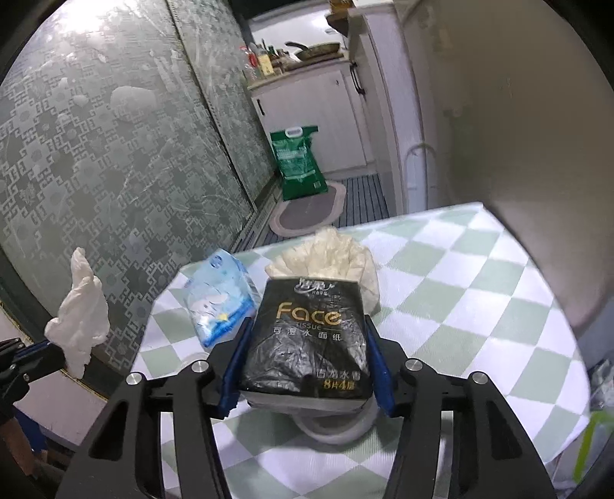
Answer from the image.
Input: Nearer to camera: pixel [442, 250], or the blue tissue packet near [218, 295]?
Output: pixel [442, 250]
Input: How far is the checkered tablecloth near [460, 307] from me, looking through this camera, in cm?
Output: 11.5
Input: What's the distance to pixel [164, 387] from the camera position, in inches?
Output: 2.5
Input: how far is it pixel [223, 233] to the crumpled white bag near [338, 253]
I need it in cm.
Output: 78.2
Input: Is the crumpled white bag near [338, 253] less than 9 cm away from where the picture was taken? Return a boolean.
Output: false
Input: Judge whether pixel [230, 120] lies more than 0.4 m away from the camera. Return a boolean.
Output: true
